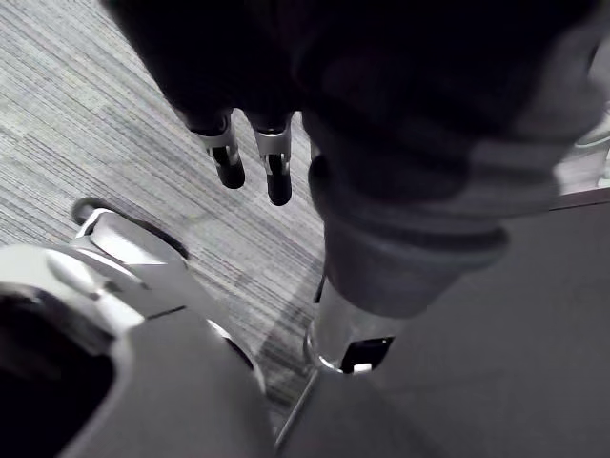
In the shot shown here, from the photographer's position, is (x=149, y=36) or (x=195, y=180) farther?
(x=195, y=180)

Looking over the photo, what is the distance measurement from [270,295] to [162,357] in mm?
464

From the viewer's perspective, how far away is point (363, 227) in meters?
0.059

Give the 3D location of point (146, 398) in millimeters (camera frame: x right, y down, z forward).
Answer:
(-72, 69, 125)

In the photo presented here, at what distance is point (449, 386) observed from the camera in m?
0.241

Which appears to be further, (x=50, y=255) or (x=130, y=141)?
(x=130, y=141)

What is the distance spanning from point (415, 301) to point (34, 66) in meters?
0.709

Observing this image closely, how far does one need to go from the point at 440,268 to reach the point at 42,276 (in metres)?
0.241

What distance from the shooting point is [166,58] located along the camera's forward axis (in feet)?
0.231

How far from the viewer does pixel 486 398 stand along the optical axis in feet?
0.697

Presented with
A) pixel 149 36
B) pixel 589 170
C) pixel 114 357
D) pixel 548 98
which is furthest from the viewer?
pixel 589 170

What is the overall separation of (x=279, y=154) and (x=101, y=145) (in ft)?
1.650

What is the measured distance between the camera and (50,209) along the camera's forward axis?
0.485 metres

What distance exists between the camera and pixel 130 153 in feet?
1.714

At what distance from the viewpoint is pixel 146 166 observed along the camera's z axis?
1.741 ft

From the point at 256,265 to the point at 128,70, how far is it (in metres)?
0.430

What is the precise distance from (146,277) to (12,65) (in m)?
0.504

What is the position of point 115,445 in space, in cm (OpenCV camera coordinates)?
(-6.9, 7.2, 10.0)

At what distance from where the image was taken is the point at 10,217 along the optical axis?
467mm

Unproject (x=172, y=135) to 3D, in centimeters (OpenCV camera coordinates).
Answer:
(-26.5, -19.8, 54.5)

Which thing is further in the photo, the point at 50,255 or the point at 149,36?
the point at 50,255

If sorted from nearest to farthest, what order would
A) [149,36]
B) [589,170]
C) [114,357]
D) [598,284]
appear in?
[149,36] → [114,357] → [598,284] → [589,170]

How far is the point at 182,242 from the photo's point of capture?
55.2cm
